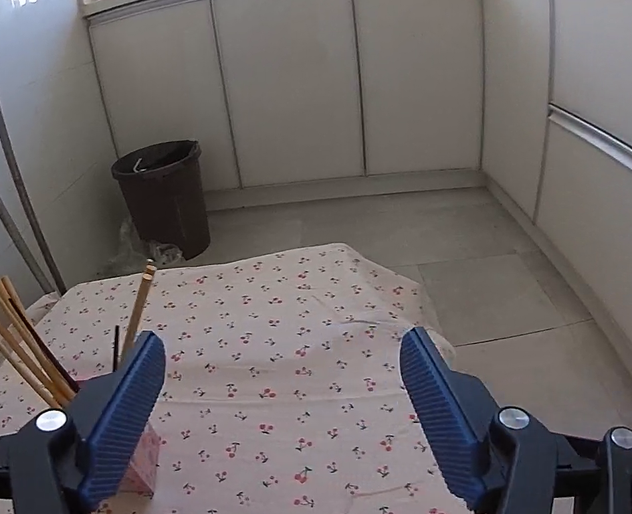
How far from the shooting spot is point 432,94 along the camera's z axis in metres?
1.159

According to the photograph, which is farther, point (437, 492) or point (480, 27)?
point (480, 27)

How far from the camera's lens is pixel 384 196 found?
136.3cm

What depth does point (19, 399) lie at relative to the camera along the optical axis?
0.411 metres

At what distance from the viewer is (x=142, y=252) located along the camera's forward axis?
3.421 feet

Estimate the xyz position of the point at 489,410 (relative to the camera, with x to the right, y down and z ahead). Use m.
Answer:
(0.039, 0.034, 0.081)

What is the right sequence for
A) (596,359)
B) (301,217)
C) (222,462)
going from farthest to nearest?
1. (301,217)
2. (596,359)
3. (222,462)

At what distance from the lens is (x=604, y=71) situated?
579 millimetres

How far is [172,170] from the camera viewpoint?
98.9 cm

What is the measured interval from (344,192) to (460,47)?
1.983 feet

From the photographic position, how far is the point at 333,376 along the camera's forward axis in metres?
0.442

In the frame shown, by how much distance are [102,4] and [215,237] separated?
0.814 m

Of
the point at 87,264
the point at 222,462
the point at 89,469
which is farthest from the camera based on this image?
the point at 87,264

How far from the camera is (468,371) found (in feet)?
2.437

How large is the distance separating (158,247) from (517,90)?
1.060 meters

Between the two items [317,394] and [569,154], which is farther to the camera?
[569,154]

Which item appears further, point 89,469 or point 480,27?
point 480,27

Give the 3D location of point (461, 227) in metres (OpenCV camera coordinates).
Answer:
(0.434, -0.082, 1.172)

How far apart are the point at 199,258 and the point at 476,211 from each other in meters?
0.862

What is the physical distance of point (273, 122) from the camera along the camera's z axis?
119.1 cm

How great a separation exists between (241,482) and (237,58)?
42.78 inches

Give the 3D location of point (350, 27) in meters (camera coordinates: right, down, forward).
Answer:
(0.109, -0.649, 1.041)

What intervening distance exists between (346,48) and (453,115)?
39.6 centimetres
